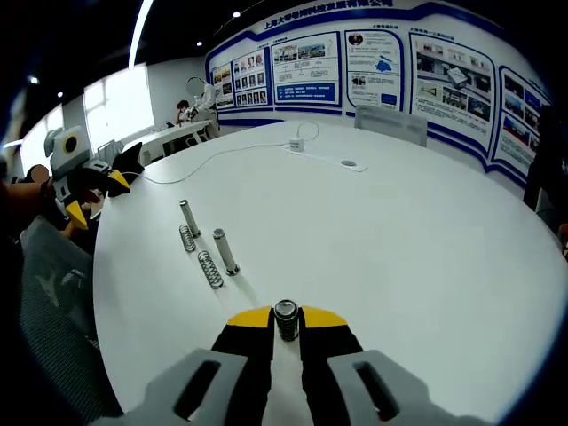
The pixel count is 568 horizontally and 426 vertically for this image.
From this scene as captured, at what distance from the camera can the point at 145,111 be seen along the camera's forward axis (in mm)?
2756

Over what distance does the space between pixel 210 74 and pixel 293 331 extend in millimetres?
5088

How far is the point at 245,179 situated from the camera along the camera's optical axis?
0.389m

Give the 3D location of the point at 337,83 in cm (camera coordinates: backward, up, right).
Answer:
(-175.7, 162.4, 60.4)

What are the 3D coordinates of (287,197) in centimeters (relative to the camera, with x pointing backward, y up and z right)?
(-32.0, 3.8, 0.0)

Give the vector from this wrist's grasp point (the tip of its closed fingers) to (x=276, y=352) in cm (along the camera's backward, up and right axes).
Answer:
(-0.2, -4.9, -1.3)

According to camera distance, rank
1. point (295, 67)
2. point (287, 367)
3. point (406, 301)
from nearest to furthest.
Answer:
point (287, 367), point (406, 301), point (295, 67)

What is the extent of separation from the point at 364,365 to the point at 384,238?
212mm

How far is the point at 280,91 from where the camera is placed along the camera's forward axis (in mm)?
2378

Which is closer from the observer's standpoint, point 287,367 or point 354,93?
point 287,367

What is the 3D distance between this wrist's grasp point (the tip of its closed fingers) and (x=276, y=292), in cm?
5.5

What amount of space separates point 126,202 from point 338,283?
52.6cm

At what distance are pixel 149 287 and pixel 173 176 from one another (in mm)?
385

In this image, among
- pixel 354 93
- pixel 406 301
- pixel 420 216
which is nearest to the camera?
pixel 406 301

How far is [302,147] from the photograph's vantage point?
20.44 inches

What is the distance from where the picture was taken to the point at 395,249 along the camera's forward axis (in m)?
0.211

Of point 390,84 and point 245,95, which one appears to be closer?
point 390,84

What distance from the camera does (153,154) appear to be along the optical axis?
3390mm

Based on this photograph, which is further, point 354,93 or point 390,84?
point 354,93

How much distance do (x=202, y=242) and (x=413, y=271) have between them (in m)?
0.274

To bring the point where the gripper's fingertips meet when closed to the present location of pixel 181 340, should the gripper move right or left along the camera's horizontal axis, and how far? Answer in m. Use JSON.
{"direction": "left", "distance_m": 0.104}

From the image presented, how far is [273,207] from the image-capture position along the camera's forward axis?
11.76 inches

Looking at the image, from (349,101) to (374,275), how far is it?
2.276 meters

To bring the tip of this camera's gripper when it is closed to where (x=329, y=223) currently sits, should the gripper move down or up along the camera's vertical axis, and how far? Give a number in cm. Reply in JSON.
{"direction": "up", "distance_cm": 5.6}

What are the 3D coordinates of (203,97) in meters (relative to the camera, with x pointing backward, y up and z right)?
(-1.922, 1.626, -1.112)

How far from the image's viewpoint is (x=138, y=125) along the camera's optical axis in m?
2.808

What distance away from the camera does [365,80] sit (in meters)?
1.512
